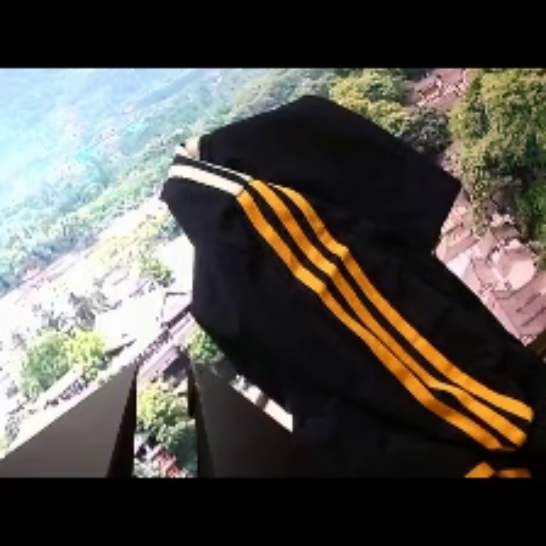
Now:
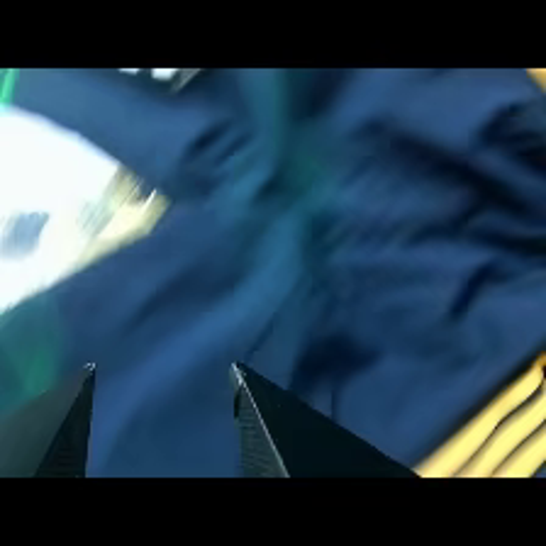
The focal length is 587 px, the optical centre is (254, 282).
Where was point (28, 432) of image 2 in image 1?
on the gripper
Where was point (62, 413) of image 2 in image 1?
on the gripper
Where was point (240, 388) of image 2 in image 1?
on the gripper
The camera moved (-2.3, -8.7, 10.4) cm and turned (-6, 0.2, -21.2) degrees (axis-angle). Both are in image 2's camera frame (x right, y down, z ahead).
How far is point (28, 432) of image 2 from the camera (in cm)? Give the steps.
In image 1: it moves with the camera, so can't triangulate
Depth by eye: about 11.4 cm
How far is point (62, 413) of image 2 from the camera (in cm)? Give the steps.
In image 1: it moves with the camera, so can't triangulate
Depth by eye: about 12.6 cm
